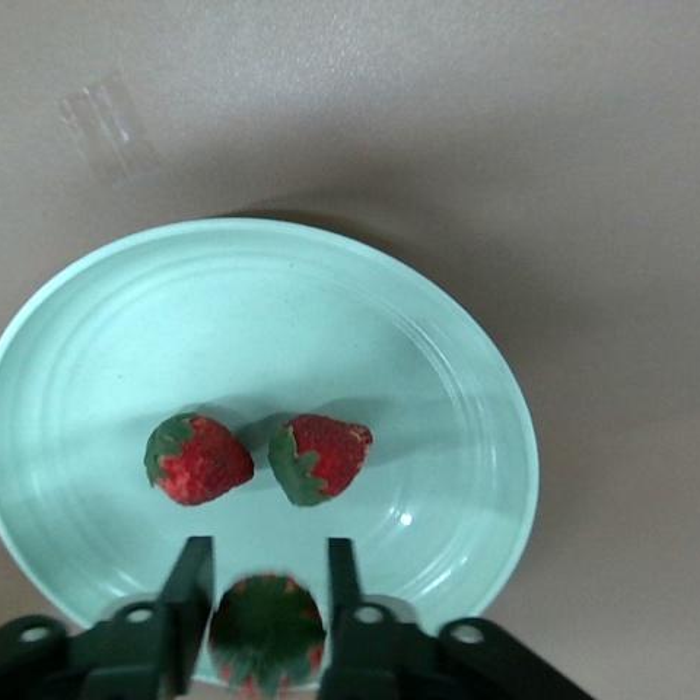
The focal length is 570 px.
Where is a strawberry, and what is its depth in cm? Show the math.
Pixel: (193, 460)
Edges: (151, 481), (233, 436)
Size in the image = sqrt((233 - 151)**2 + (481 - 436)**2) = 94 px
Physical size ~ 3.2 cm
Depth = focal length * physical size / size in the image = 570 * 3.2 / 94 = 19.4 cm
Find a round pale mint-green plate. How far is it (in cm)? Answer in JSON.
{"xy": [248, 321], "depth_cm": 19.3}
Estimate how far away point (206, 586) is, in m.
0.15
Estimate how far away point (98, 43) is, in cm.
16.8
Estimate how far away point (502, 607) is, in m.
0.25
